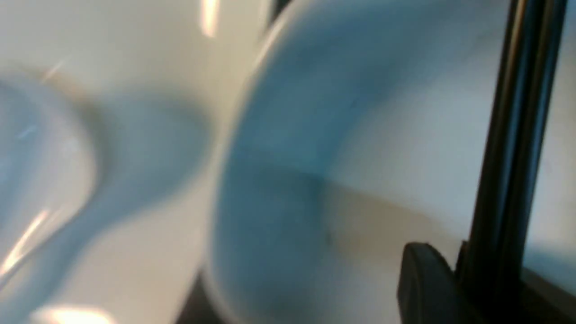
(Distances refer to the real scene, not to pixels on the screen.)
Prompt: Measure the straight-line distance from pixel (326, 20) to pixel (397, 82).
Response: Somewhere around 2.8 centimeters.

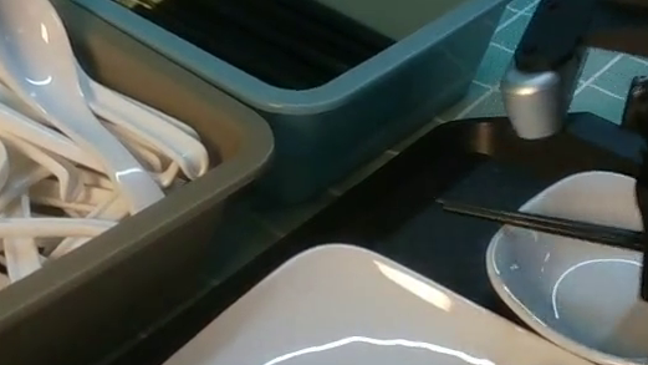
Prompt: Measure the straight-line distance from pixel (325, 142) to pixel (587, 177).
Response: Somewhere around 13.8 centimeters.

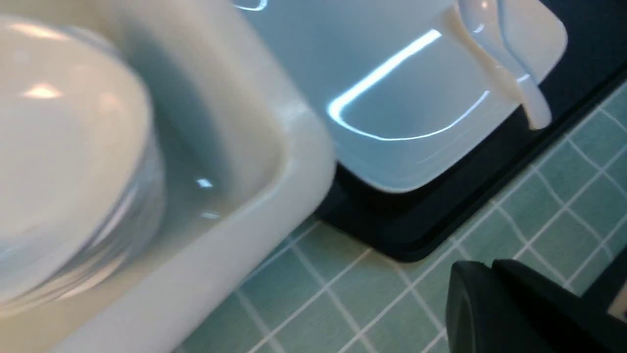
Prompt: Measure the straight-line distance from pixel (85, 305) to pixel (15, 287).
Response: Somewhere around 11.6 centimeters.

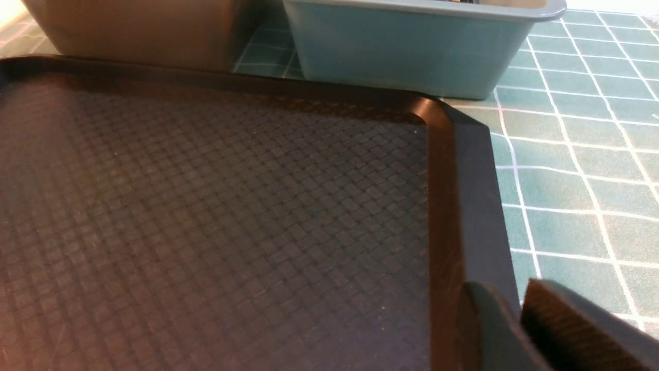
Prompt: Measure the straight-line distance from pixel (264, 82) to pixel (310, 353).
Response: Somewhere around 24.6 centimeters.

